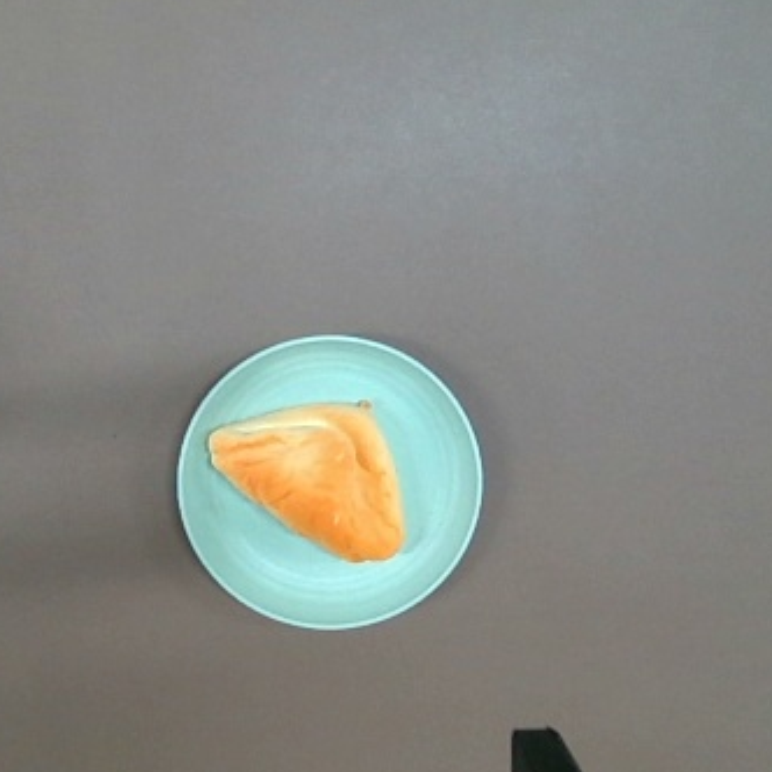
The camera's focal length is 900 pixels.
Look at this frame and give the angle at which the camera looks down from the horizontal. roughly 80°
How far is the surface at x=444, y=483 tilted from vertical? roughly 81°
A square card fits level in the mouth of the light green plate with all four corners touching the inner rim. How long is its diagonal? roughly 18.3cm
